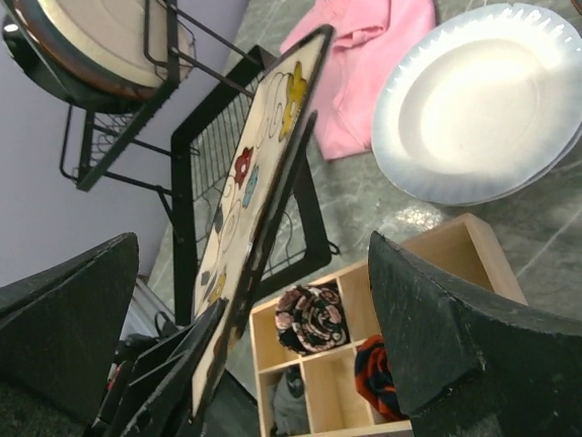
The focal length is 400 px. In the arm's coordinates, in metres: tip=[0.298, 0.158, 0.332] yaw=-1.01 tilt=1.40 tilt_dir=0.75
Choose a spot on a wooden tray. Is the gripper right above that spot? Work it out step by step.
Wooden tray: at (463, 246)
Spot straight below the gripper: (532, 320)
Error right in the picture ~ -0.042 m
Error up in the picture ~ 0.076 m
Picture right, in the arm's axes = (cos(yaw), sin(yaw)) = (cos(-1.01), sin(-1.01)) = (0.532, -0.847)
Picture up, in the arm's axes = (-sin(yaw), cos(yaw)) = (0.847, 0.532)
Move = error right * picture right + error up * picture up = -0.042 * (0.532, -0.847) + 0.076 * (0.847, 0.532) = (0.042, 0.076) m
New position = tip + move = (0.298, 0.158) + (0.042, 0.076) = (0.340, 0.234) m
Length of the move = sqrt(0.042**2 + 0.076**2) = 0.087 m
Lined up (within 0.02 m)? 0.087 >= 0.02, so no
